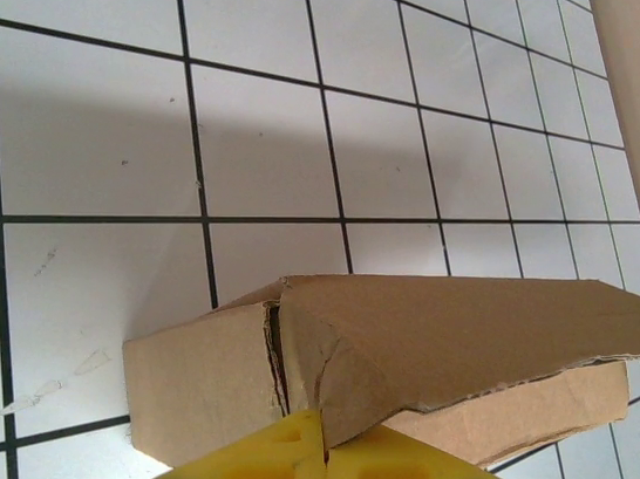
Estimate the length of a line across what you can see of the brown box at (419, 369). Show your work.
Real size ≈ 20.9 cm
Opposite edges: (126, 371), (624, 369)
Apparent size = √((624 − 126)² + (371 − 369)²) = 498 px
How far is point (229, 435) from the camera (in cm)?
13.7
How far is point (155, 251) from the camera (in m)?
0.247
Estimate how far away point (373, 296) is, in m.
0.112
